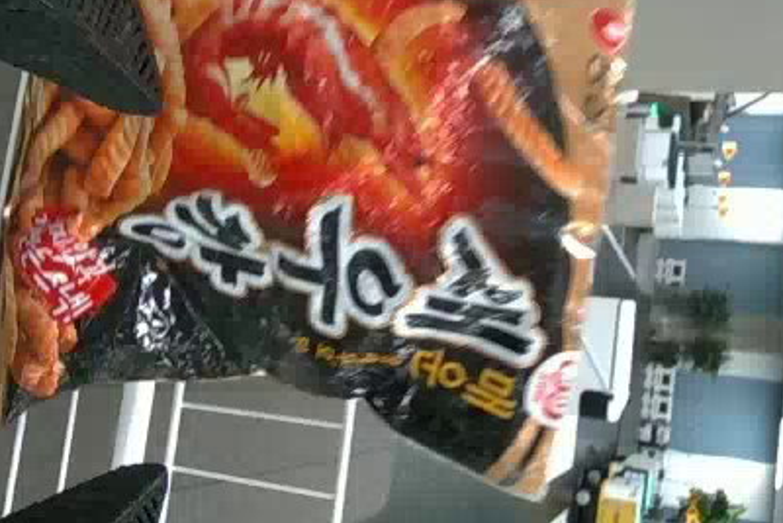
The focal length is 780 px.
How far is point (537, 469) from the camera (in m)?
0.249
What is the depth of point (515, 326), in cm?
24.6
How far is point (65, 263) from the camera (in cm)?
24.6
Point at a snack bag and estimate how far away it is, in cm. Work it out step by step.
Position in the image: (355, 210)
Edges: (21, 167), (592, 247)
Size in the image = sqrt((592 - 21)^2 + (247 - 167)^2) = 577 px
True size ≈ 18.9 cm
Depth = focal length * true size / size in the image = 780 * 18.9 / 577 = 25.5 cm
